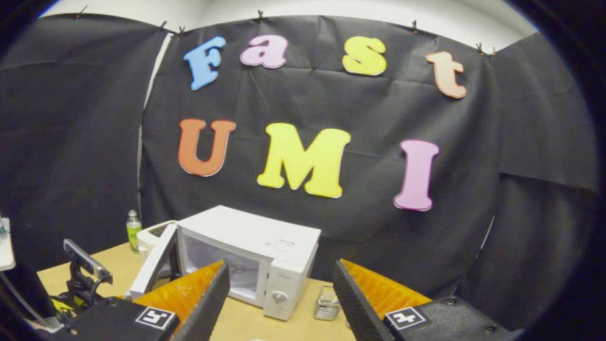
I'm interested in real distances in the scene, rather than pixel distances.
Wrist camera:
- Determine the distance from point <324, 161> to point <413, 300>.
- Looks like 77.2 cm.
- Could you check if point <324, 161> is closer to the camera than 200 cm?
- yes
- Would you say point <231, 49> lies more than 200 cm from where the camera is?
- no
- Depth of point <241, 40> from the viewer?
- Maybe 85.8 cm.
